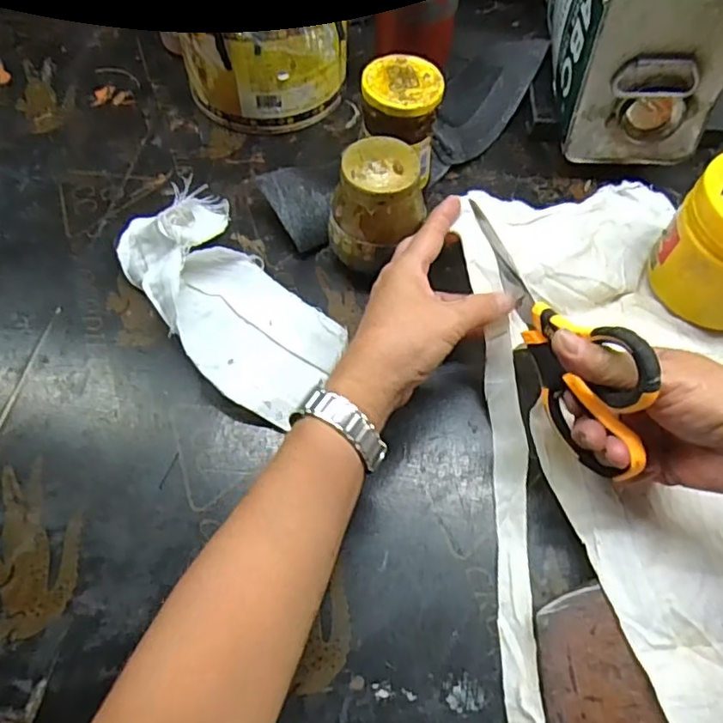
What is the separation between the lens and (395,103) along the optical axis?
1.372 ft

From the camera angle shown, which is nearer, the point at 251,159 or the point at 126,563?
the point at 126,563

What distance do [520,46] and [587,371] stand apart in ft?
1.294

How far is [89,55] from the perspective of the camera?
584 millimetres

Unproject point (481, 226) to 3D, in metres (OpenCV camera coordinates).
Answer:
(0.082, -0.092, 0.408)

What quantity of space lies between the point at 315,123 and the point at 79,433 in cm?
34.0

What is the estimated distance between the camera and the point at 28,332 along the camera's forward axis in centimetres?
43.5

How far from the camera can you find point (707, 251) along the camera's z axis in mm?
401

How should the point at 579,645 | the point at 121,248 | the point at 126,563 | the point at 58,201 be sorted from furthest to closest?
1. the point at 58,201
2. the point at 121,248
3. the point at 126,563
4. the point at 579,645

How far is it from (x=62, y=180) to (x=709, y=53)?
51.4 centimetres

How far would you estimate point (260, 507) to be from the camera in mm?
299

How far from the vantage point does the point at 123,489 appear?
1.254 feet

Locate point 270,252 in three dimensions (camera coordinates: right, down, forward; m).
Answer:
(-0.073, -0.087, 0.479)

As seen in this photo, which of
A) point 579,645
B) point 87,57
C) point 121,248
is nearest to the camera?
point 579,645

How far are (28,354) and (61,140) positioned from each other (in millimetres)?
221

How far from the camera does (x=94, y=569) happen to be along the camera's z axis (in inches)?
14.18

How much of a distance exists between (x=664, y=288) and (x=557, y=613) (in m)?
0.255

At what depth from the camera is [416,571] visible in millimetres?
365

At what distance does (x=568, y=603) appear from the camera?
33.5cm

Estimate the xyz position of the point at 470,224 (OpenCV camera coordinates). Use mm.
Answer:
(74, -93, 407)

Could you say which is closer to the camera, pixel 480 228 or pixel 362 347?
pixel 362 347

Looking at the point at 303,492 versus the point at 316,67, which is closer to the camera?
the point at 303,492

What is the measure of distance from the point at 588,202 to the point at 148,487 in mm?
404
